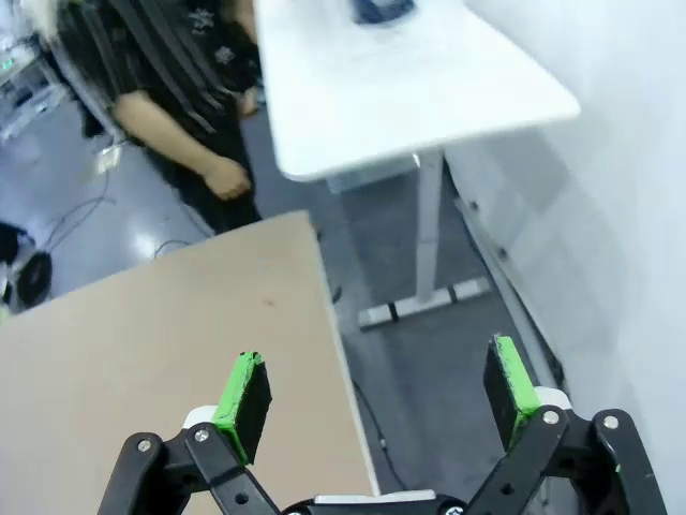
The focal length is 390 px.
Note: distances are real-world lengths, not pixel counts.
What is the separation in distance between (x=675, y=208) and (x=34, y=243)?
321.0 cm

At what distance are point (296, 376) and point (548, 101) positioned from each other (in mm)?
690

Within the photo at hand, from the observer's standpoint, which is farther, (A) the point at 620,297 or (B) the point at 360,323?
(B) the point at 360,323

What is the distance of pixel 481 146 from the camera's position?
4.254ft

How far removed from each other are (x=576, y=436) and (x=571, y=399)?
125.3cm

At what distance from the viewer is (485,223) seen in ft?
4.957

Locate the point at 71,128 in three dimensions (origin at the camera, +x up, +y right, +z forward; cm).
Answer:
(133.1, -266.1, 295.1)

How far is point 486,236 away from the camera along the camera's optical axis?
149.7cm

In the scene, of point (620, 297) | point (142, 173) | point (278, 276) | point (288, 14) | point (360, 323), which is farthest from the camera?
point (142, 173)

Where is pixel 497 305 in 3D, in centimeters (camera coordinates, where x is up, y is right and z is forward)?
(-15.5, 58.8, 139.7)

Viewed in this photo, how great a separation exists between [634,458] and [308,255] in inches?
19.28

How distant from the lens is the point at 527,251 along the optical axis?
118.3cm

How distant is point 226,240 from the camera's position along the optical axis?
0.573 meters

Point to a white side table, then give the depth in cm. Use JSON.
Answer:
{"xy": [406, 87], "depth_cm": 73.0}

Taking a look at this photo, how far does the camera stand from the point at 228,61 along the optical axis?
2.075 metres

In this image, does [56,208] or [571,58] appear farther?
[56,208]

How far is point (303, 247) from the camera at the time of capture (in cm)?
54.5

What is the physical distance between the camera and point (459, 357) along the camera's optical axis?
1322mm
